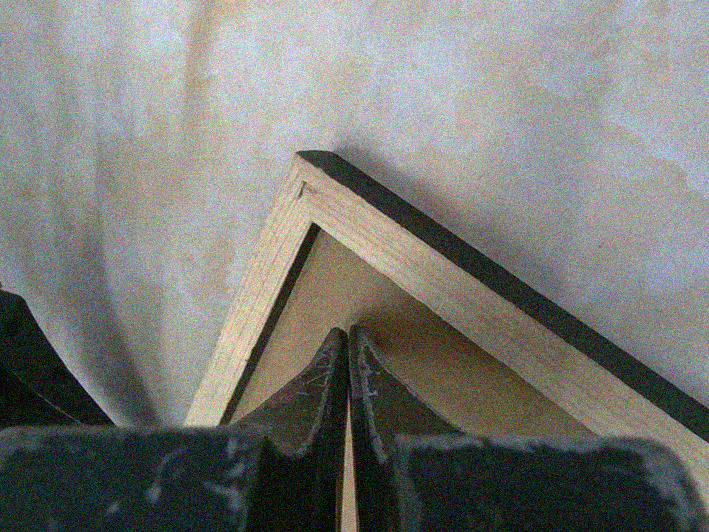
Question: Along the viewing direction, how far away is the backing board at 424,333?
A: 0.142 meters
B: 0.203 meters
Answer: A

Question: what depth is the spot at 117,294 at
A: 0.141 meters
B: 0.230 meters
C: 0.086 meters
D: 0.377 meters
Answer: B

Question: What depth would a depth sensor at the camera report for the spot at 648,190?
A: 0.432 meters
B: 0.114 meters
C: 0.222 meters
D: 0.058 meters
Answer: B

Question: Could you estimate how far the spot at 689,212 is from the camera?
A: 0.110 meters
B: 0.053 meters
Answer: A

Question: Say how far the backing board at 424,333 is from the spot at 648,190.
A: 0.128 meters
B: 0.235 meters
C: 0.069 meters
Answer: C

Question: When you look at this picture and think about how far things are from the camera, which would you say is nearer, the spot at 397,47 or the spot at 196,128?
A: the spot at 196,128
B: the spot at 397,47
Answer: B

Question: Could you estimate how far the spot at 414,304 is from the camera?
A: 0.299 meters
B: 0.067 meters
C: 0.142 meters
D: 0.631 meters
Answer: C

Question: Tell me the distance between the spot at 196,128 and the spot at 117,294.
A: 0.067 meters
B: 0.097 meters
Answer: B

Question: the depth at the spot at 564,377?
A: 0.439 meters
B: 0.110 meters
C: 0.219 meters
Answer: B

